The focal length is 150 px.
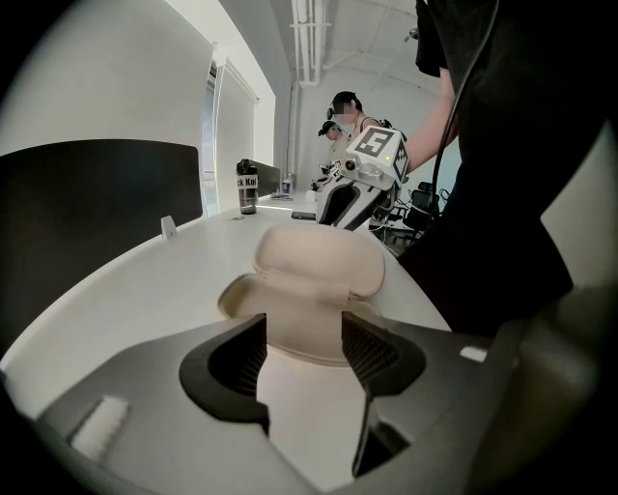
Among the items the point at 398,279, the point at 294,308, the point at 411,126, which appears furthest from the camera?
the point at 411,126

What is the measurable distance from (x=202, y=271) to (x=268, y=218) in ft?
1.143

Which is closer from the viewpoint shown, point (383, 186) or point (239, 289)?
point (239, 289)

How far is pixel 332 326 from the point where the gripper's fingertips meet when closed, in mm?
34

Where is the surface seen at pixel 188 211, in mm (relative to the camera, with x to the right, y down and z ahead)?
(-368, -106, 371)

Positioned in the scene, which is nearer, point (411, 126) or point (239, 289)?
point (239, 289)

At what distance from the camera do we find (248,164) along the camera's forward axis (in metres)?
0.481

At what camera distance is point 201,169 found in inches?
25.17

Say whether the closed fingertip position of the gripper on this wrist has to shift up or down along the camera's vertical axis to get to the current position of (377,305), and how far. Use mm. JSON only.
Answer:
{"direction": "down", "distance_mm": 25}

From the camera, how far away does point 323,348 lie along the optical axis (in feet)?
0.354

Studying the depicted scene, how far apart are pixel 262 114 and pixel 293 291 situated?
169.3 cm

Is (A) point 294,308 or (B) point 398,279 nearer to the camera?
(A) point 294,308

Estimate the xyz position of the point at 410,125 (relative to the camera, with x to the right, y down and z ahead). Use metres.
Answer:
(2.158, -2.526, 2.139)

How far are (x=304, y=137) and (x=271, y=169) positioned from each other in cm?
198.9

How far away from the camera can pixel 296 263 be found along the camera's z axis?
7.56 inches

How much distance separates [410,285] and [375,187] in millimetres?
172

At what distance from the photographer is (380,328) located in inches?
2.41

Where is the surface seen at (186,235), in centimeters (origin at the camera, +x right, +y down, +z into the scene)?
(-32.8, -2.8, 32.9)

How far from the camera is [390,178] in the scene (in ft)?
0.616

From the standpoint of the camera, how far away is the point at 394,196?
202 millimetres

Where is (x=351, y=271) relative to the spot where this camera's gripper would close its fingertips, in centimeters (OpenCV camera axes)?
(4.3, -2.3, 5.6)

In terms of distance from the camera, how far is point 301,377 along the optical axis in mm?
94

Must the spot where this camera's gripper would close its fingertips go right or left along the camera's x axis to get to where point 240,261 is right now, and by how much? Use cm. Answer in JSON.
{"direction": "left", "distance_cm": 12.7}

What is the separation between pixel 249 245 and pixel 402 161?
1.077 feet

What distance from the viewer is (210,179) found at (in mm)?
764

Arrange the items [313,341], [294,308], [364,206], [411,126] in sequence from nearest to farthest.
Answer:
[313,341]
[294,308]
[364,206]
[411,126]

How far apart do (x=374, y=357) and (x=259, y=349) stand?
0.064 metres
